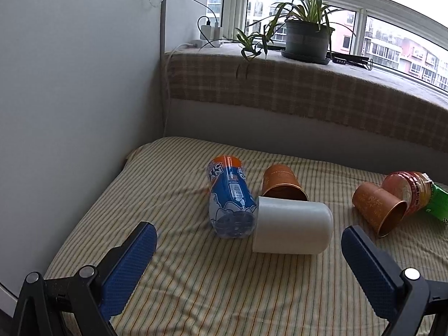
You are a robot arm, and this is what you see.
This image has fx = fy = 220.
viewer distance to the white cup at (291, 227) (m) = 0.25
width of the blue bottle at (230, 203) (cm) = 6
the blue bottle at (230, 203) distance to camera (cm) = 27
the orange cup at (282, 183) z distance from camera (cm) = 30
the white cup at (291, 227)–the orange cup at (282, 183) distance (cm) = 7
